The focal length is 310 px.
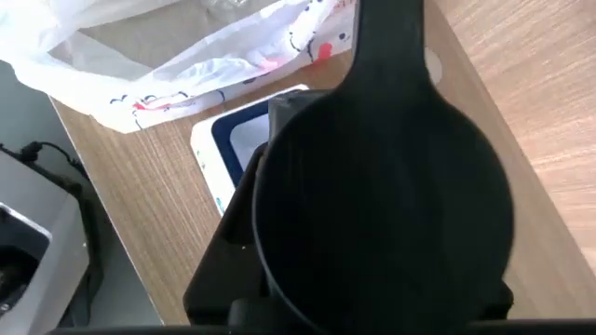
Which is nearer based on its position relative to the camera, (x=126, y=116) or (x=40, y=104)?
(x=126, y=116)

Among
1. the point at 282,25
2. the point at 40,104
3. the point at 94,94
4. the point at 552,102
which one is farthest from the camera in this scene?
the point at 40,104

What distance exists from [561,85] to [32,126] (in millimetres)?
1159

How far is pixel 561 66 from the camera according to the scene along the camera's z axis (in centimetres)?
32.4

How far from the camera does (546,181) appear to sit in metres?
0.39

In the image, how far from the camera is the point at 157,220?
0.28 meters

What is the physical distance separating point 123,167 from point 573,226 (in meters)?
0.52

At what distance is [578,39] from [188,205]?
1.365 feet

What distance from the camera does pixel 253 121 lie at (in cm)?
25.5

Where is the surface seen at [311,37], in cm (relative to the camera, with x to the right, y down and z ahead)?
(1.3, -11.6, 27.5)

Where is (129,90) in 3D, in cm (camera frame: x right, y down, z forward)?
(-12.6, -5.7, 22.9)

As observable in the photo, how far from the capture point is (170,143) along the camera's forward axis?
0.29 meters

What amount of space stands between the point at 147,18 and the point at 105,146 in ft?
0.46

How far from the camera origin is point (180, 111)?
278 mm

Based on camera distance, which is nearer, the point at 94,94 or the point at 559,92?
the point at 94,94

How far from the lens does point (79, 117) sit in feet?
0.90

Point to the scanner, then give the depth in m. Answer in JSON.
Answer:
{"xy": [233, 148], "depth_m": 0.248}

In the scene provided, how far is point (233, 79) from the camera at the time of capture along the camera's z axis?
25.7 cm
